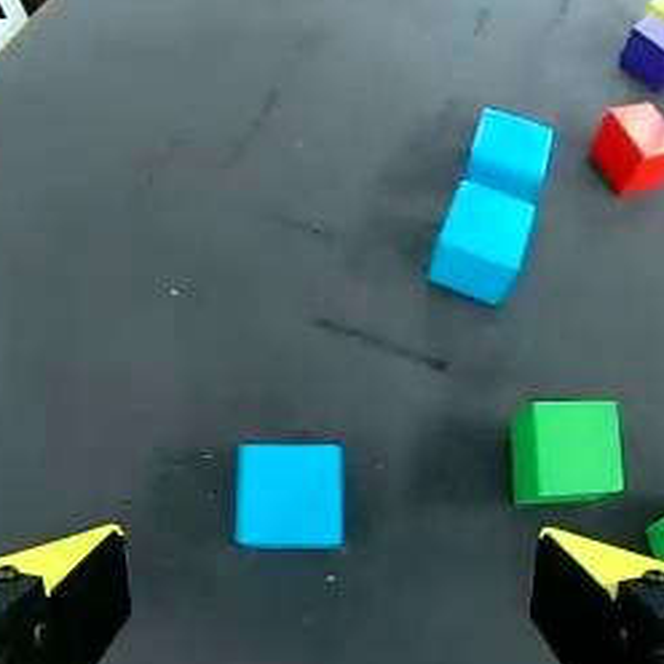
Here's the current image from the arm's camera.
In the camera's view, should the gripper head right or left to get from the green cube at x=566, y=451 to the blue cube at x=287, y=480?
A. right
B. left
B. left

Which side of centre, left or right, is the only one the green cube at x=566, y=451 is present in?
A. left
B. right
B. right

